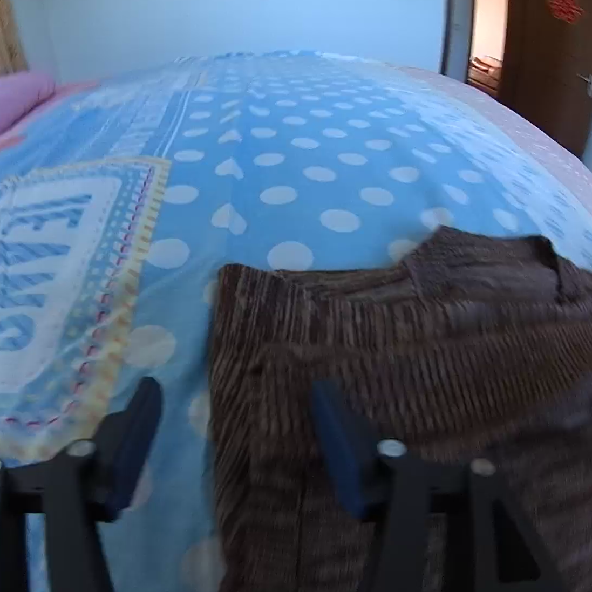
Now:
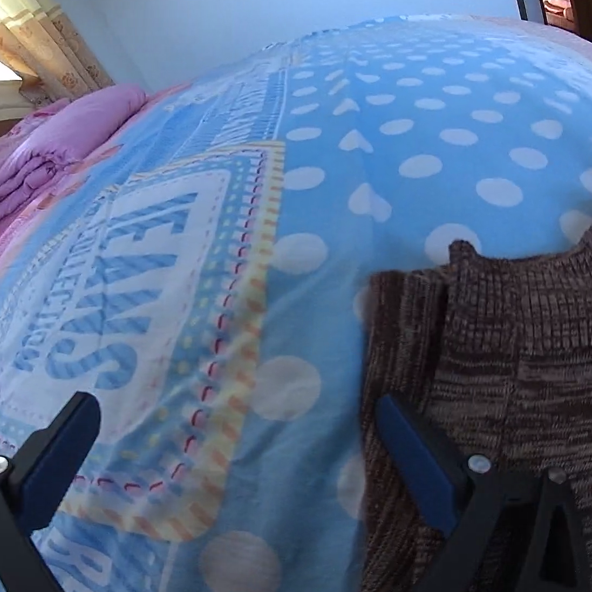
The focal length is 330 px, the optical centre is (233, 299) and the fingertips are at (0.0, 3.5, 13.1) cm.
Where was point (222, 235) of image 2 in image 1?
[109, 233]
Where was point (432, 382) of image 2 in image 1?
[257, 338]
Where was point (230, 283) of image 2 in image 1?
[113, 272]
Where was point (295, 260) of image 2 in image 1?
[164, 258]
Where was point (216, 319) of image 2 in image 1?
[100, 297]
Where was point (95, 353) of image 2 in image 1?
out of view
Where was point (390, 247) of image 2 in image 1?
[240, 253]
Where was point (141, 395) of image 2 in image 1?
[39, 354]
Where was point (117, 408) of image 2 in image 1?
[19, 364]
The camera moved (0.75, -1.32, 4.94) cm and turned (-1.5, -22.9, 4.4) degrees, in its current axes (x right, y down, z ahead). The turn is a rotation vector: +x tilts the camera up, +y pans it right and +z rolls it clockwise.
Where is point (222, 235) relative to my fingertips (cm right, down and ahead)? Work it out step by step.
Same point in image 1: (109, 233)
Lens distortion: too large to triangulate
Depth ≈ 20.5 cm
Right of the camera = (x - centre x) · depth / focal length = (222 - 233) · 20.5 / 330 = -0.7 cm
Down from the camera = (y - centre y) · depth / focal length = (235 - 299) · 20.5 / 330 = -4.0 cm
From the fingertips = (right, down, depth) - fingertips = (-0.7, -4.0, 20.5) - (0.0, 3.5, 13.1) = (-0.7, -7.5, 7.4) cm
Would closing now pinch that exact spot? no
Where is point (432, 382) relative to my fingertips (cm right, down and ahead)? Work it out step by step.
Same point in image 1: (257, 338)
Lens distortion: too large to triangulate
Depth ≈ 9.5 cm
Right of the camera ≈ 6.8 cm
Down from the camera ≈ 2.8 cm
From the fingertips = (right, down, depth) - fingertips = (6.8, 2.8, 9.5) - (0.0, 3.5, 13.1) = (6.8, -0.7, -3.6) cm
Would closing now pinch that exact spot? no
